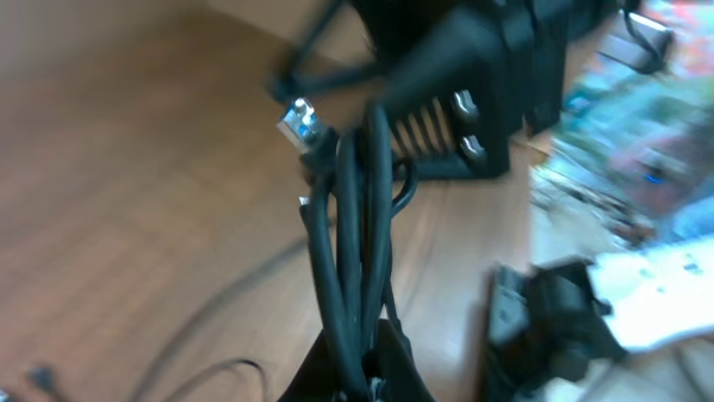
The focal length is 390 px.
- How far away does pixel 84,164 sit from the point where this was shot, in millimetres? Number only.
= 485
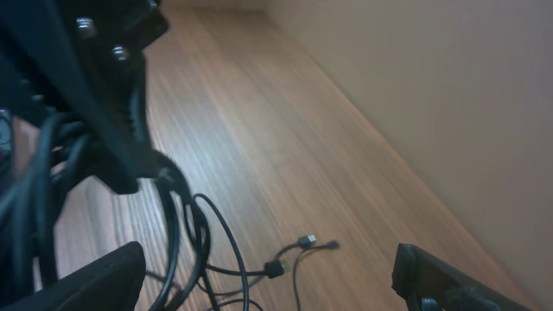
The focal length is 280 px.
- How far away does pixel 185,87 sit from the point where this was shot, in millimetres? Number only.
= 652
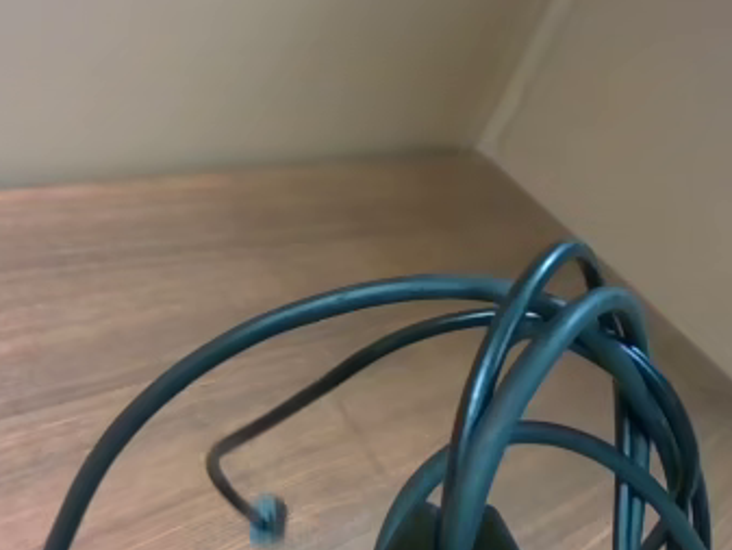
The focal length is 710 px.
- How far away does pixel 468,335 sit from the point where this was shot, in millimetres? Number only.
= 696
